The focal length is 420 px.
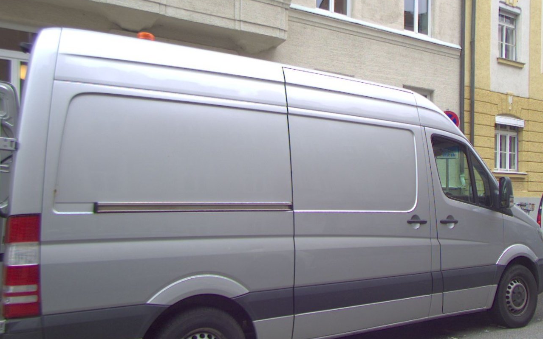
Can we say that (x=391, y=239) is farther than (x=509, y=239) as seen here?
No

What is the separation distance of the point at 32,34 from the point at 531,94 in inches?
638

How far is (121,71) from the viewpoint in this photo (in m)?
2.96

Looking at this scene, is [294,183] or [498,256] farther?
[498,256]

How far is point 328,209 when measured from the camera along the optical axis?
342 centimetres

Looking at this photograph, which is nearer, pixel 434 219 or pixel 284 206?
pixel 284 206

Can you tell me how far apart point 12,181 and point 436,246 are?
345cm

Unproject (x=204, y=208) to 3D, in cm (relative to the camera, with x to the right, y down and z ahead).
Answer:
(-47, 27, 304)

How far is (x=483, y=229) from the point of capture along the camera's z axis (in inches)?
171

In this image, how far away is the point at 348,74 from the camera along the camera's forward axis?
3851 millimetres

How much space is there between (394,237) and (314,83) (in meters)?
1.52

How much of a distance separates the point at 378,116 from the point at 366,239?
1147mm

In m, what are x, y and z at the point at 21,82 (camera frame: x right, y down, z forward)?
(-1.51, -0.50, 2.72)

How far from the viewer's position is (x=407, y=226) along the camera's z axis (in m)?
3.82

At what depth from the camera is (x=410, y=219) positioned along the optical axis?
378cm

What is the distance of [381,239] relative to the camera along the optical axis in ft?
12.1

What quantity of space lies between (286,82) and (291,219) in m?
1.11

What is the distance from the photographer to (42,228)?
2586 mm

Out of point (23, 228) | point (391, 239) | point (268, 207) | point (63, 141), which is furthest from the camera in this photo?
point (391, 239)

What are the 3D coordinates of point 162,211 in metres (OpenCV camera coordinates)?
(-0.73, 0.28, 2.90)

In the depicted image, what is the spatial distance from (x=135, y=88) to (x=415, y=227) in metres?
2.68

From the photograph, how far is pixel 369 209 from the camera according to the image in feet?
11.9

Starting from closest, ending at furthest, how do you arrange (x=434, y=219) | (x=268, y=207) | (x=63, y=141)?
(x=63, y=141) → (x=268, y=207) → (x=434, y=219)
